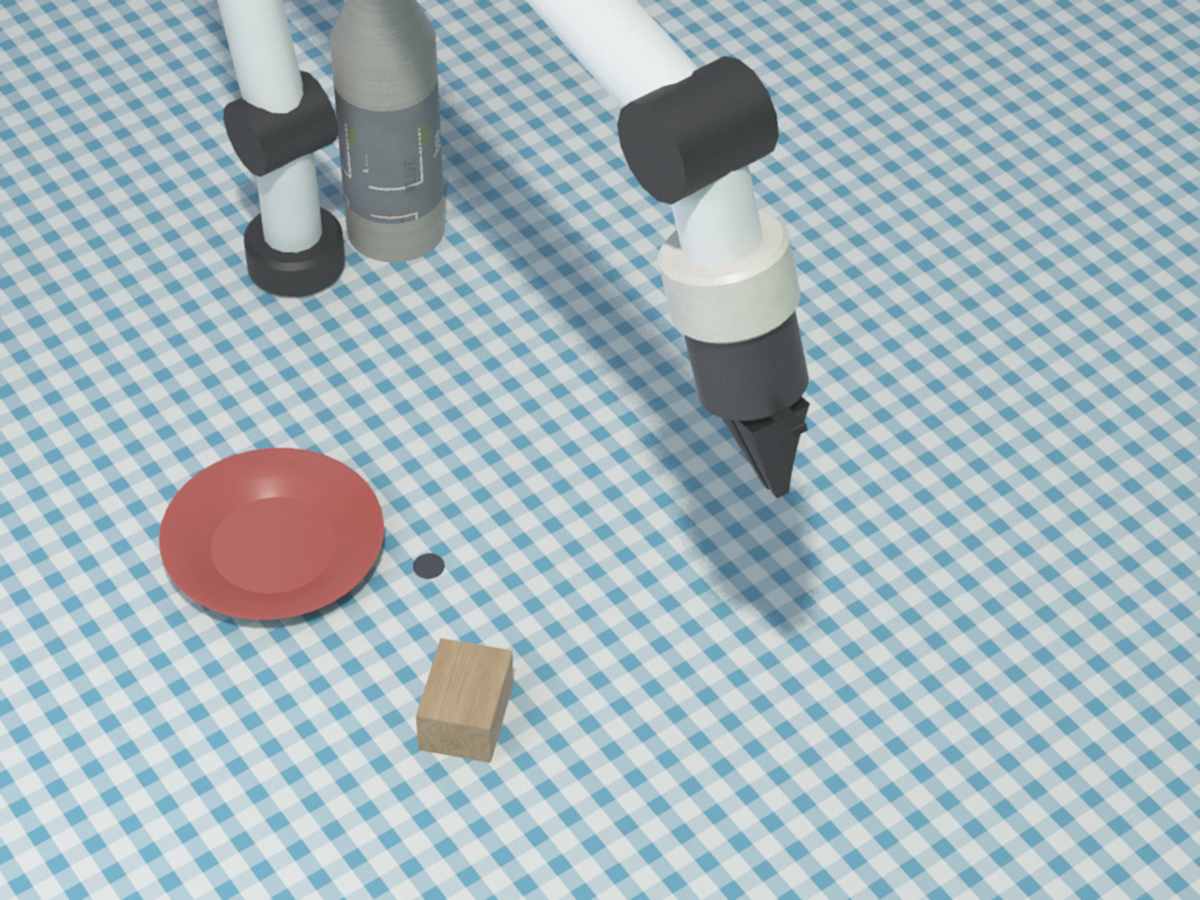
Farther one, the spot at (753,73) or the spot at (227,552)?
spot at (227,552)

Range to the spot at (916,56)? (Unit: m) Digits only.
2.06

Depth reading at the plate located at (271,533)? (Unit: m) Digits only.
1.71

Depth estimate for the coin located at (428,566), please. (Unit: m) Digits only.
1.69

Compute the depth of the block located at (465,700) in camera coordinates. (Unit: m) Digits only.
1.57

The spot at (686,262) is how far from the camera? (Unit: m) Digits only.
1.31

